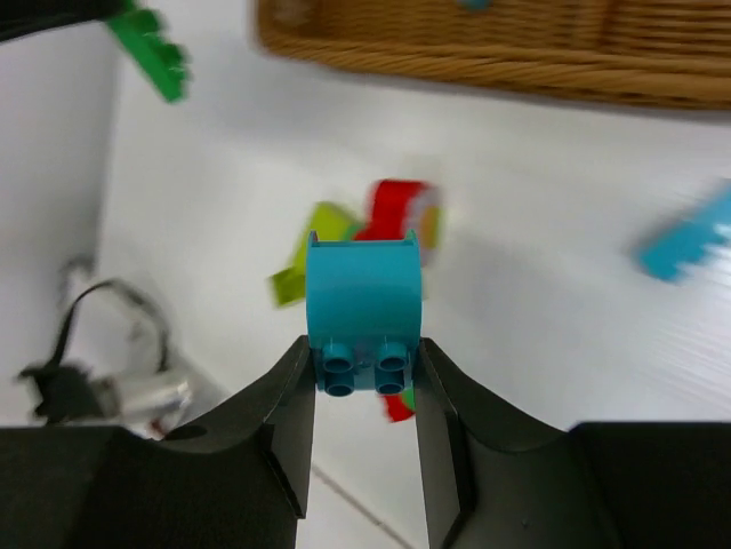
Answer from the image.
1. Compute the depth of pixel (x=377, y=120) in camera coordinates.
~367 millimeters
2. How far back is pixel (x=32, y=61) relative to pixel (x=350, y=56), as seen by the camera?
~305 millimeters
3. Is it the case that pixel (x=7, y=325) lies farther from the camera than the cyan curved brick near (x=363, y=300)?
yes
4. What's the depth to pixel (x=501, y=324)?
~321 millimeters
